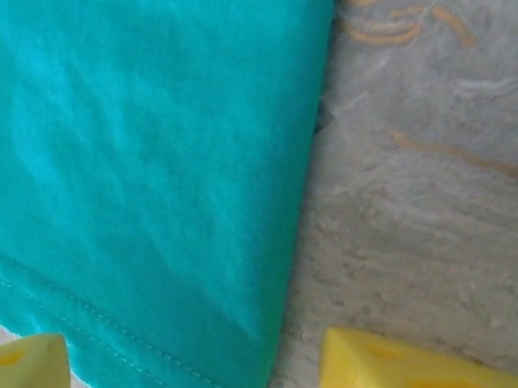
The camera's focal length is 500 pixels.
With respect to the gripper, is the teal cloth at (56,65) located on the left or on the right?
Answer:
Left, no doubt.
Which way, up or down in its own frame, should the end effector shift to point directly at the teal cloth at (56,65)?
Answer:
The gripper should go up.
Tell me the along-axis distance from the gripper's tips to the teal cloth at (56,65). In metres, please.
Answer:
I'd say 0.051 metres.
